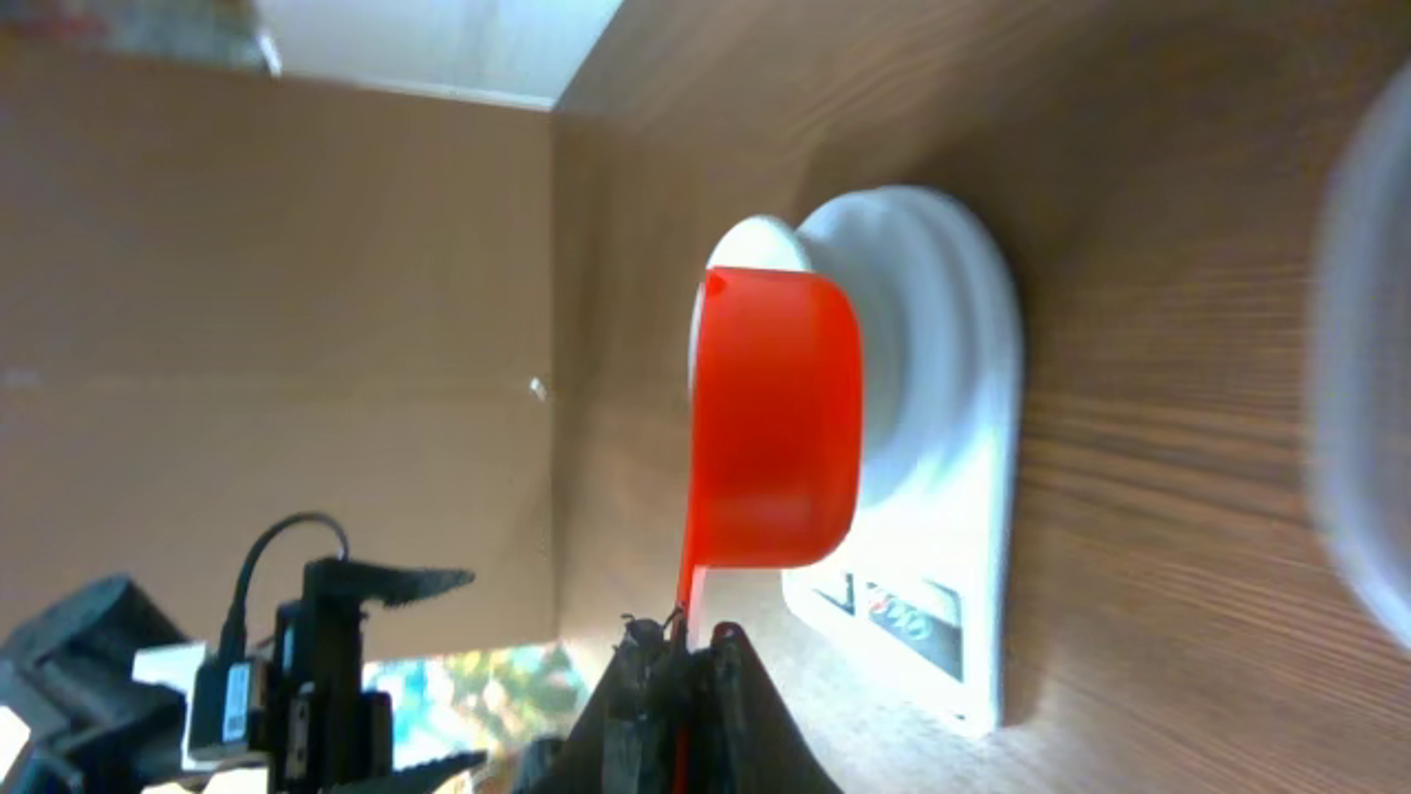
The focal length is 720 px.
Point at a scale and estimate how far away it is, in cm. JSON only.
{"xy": [898, 596], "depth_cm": 31.8}
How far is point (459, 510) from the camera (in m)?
1.073
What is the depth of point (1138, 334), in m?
0.234
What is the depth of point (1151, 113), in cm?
22.9
